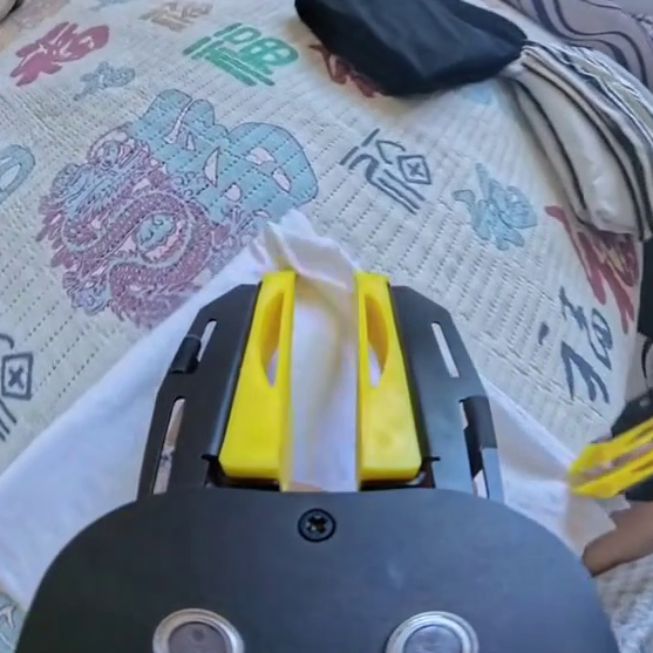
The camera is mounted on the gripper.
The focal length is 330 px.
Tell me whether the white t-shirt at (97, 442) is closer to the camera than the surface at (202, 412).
no

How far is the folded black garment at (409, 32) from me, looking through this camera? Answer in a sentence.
Its depth is about 0.263 m.

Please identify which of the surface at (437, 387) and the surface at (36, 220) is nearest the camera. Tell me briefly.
The surface at (437, 387), by the look of it.

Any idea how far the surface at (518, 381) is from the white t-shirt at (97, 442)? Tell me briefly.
0.289 m or so.

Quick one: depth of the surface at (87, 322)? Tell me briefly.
Somewhere near 0.173 m.

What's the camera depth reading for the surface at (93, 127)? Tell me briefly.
Depth: 0.201 m.

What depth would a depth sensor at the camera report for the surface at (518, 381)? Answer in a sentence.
It's 0.230 m away.

